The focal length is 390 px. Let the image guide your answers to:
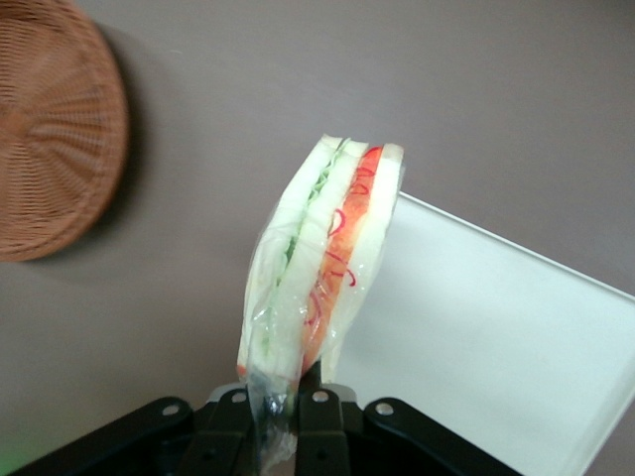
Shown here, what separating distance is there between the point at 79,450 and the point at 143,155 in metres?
0.397

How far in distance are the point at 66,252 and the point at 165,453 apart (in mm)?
441

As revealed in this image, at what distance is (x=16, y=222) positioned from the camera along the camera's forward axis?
43.5 cm

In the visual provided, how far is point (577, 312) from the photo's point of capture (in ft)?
1.394

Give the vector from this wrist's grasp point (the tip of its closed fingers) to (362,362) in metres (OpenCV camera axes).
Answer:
(0.062, 0.087, 0.287)

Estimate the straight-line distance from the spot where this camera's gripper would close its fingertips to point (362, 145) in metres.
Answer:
0.115

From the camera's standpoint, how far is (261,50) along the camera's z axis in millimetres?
408

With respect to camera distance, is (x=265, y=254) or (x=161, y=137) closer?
(x=265, y=254)

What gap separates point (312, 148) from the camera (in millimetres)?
420

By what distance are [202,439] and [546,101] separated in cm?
44.5

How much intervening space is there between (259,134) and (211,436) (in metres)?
0.371

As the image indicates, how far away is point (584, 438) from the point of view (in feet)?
1.463

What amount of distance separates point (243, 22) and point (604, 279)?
478mm

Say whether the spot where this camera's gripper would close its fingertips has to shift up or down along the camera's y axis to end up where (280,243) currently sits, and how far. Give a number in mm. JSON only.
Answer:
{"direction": "up", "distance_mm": 52}

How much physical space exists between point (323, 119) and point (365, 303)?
0.689ft

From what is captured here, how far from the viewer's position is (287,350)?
135mm

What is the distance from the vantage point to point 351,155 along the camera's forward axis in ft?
0.634

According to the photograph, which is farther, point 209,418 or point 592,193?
point 592,193

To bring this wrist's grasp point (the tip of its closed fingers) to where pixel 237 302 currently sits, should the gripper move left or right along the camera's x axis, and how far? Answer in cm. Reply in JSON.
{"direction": "left", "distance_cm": 8.5}

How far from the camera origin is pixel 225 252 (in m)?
0.444

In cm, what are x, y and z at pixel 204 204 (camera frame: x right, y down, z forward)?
(-13.1, -4.4, 43.7)

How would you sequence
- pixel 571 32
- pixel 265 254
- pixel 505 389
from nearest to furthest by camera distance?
pixel 265 254 < pixel 571 32 < pixel 505 389

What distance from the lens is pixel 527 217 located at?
16.30 inches

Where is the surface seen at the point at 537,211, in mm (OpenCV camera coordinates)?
(234, -34, 412)

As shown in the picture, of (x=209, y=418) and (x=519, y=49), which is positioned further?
(x=519, y=49)

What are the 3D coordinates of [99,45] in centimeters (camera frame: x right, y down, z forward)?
(-20.9, -18.8, 36.2)

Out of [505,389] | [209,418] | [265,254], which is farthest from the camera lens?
[505,389]
